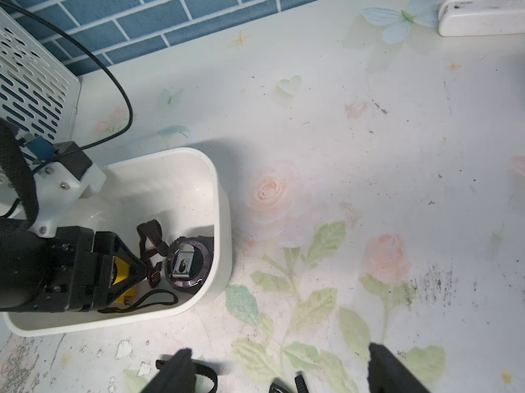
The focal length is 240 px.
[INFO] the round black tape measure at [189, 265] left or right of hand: left
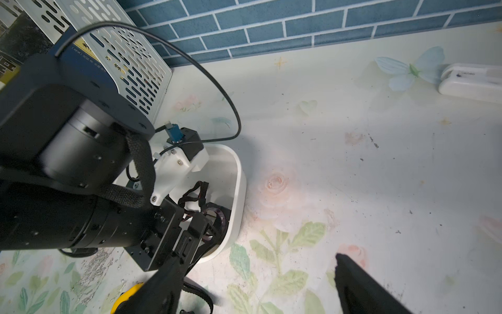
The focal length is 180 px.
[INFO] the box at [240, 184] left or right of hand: left
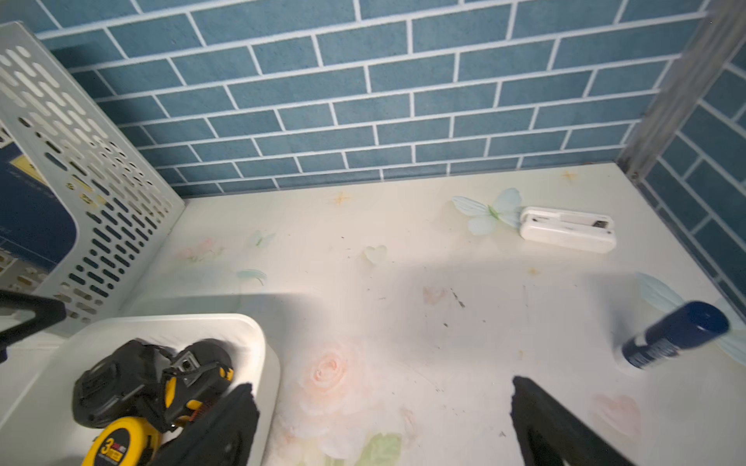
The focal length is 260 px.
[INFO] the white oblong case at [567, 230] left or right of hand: right
